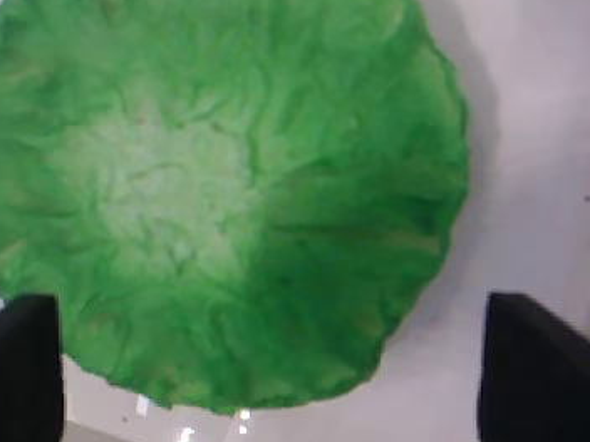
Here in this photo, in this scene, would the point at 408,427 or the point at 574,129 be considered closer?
the point at 574,129

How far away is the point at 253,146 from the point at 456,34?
5.2 cm

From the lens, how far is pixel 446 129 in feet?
0.56

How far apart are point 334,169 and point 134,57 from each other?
0.05 meters

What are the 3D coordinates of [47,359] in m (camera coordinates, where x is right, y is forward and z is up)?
(-0.034, 0.114, -0.019)

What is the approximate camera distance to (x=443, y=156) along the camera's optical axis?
17.4 centimetres

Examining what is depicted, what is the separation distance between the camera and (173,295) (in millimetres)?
195

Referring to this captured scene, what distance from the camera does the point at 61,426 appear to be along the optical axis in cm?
12.2

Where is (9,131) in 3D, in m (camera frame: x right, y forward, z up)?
(-0.068, 0.191, 0.021)

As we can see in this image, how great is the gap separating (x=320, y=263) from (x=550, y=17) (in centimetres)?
7.3

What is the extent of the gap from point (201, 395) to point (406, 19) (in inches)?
3.85

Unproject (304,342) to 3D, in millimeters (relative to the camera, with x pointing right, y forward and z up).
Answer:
(2, 188, -28)

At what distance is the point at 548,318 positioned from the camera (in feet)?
0.36

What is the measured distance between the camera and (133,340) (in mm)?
197

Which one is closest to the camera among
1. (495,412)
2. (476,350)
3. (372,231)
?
(495,412)

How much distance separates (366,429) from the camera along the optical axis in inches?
8.40

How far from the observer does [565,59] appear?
7.05 inches

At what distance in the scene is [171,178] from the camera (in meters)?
0.19

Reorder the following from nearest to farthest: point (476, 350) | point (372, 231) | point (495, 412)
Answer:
point (495, 412), point (372, 231), point (476, 350)

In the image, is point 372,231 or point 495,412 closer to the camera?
point 495,412

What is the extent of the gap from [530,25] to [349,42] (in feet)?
0.14

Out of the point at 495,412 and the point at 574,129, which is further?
the point at 574,129
